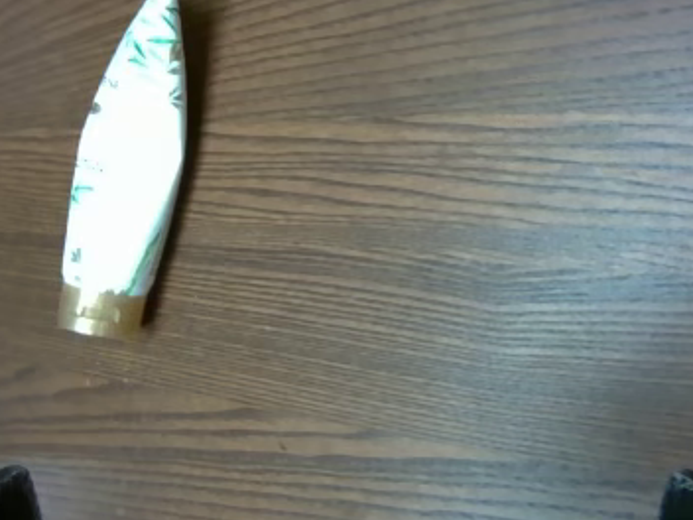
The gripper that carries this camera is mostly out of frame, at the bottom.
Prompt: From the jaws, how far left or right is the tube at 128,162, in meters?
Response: Approximately 0.124 m to the left.

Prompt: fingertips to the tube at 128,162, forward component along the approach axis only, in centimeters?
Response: Around 28.1 cm forward.

